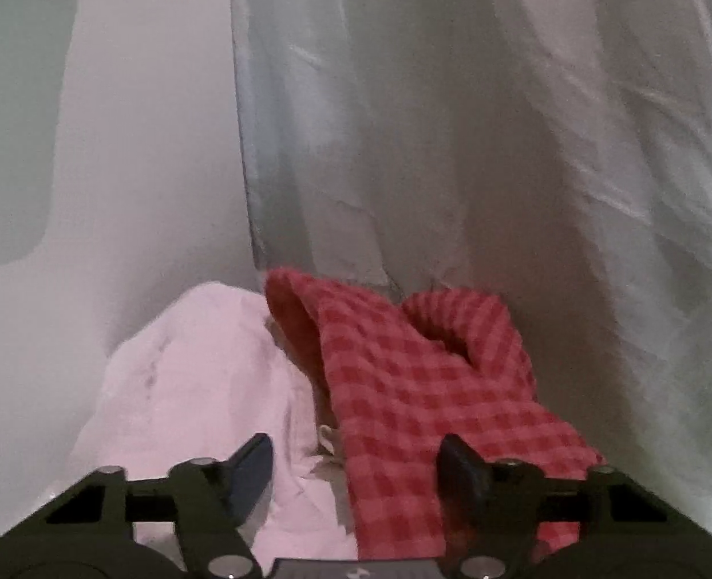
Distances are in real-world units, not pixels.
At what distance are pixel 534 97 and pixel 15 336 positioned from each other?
37.6cm

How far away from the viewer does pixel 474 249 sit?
12.98 inches

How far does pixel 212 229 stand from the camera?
0.37 metres

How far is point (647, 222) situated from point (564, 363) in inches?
5.63

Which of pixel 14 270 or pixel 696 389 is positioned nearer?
pixel 14 270

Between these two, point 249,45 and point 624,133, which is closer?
point 624,133

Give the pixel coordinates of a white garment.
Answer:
(197, 372)

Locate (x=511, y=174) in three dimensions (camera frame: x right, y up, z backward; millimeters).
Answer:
(108, 82, -277)

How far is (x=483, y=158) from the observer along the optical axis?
285 millimetres

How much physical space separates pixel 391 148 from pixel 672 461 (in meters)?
0.39

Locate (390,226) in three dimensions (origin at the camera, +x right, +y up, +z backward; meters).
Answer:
(0.030, 0.055, -0.369)

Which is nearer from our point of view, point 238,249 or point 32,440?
point 32,440

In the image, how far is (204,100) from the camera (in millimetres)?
309

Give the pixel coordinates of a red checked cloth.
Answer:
(414, 383)

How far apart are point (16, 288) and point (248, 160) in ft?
0.78

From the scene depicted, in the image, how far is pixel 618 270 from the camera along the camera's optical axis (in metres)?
0.26

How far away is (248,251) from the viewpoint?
423 millimetres

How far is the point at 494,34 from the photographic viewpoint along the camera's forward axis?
229mm

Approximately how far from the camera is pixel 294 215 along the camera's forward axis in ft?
1.36
